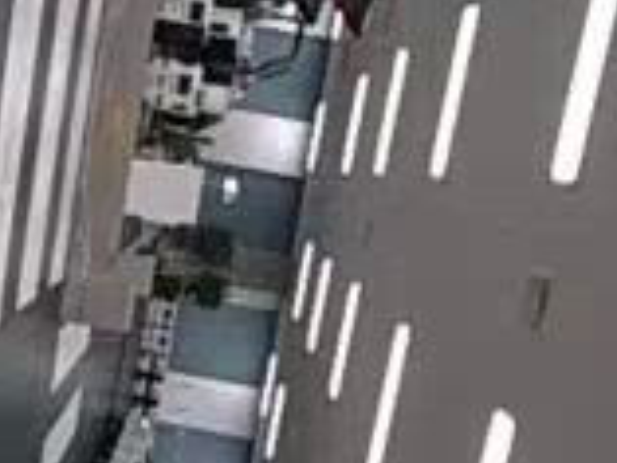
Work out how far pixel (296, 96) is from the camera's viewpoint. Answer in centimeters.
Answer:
I'd say 1482.6cm.
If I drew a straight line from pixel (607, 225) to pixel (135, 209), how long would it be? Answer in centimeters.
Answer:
They're about 579.6cm apart.
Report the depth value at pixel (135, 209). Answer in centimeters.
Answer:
Looks like 875.9cm.
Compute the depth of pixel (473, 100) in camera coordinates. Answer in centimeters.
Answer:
About 625.5cm.
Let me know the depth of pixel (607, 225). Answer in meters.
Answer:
Depth: 3.823m.
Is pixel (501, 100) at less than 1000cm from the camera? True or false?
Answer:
true
